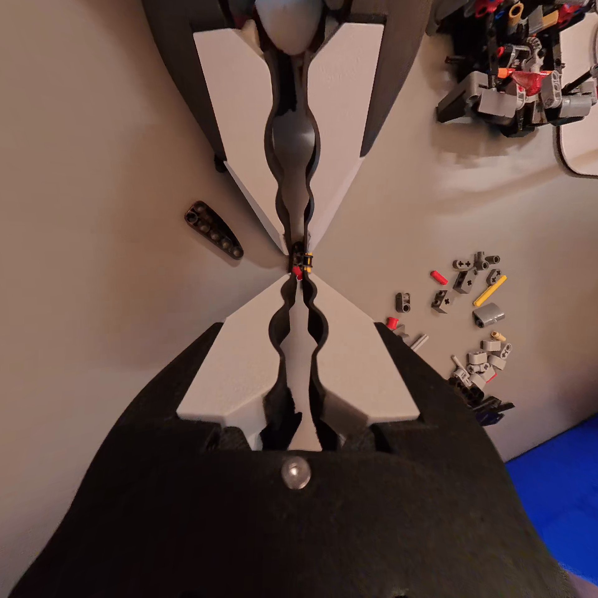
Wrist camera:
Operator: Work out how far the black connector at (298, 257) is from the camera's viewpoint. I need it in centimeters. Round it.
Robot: Depth: 16 centimeters.
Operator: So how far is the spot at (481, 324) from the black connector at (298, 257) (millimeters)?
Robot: Around 166 millimeters, point to point.
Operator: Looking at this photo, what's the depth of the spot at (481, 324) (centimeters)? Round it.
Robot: About 21 centimeters from the camera.
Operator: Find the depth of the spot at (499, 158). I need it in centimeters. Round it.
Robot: Maybe 21 centimeters.
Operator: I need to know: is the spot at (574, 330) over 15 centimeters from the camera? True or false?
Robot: true
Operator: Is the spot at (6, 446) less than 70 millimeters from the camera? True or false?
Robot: false
